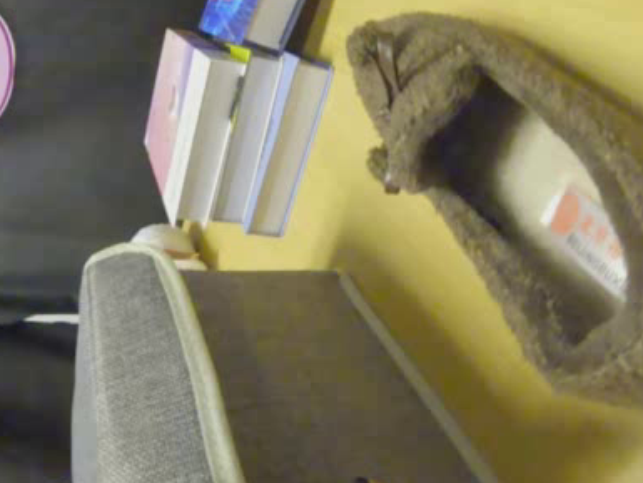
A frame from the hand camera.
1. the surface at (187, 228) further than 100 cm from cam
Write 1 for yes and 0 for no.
0
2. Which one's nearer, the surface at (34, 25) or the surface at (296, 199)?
the surface at (296, 199)
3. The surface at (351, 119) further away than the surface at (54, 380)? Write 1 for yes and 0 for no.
0
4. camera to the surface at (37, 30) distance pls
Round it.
around 68 cm
